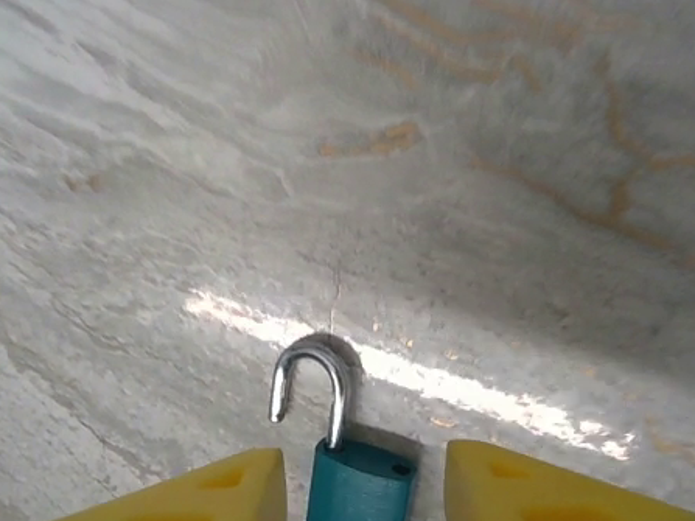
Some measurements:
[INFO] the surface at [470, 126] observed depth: 5 in
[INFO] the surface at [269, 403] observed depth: 6 in
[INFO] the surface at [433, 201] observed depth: 5 in
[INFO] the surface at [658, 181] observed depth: 5 in
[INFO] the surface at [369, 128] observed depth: 5 in
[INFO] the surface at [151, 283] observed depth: 6 in
